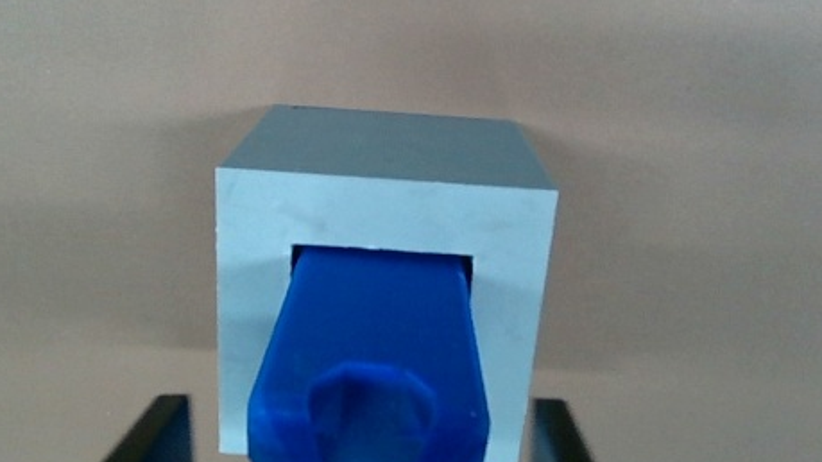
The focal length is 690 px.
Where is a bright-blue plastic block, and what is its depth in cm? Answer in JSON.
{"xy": [366, 402], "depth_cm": 14.1}
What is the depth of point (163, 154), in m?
0.26
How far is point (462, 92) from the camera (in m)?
0.25
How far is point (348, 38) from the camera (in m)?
0.25
